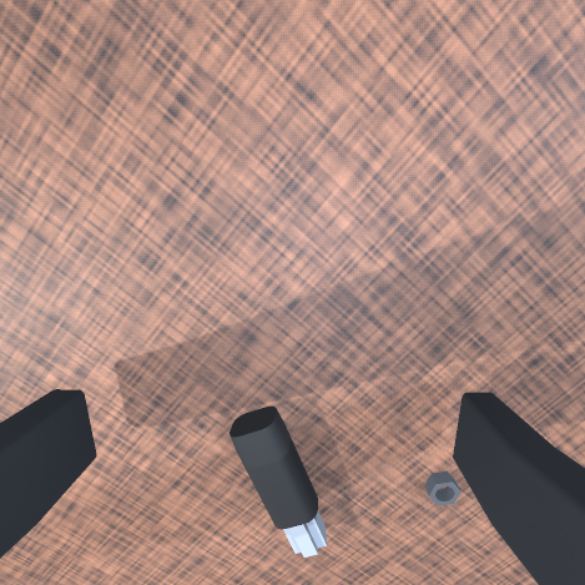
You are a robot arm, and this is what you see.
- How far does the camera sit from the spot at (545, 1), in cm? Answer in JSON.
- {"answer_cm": 7.8}
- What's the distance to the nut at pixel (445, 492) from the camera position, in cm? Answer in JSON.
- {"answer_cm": 11.3}
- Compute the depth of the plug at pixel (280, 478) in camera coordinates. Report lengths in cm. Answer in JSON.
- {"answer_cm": 10.2}
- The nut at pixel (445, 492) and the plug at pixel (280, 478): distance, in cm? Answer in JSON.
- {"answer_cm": 6.0}
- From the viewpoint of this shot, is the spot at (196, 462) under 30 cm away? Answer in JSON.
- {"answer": true}
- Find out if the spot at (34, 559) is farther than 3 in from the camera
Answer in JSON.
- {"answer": true}
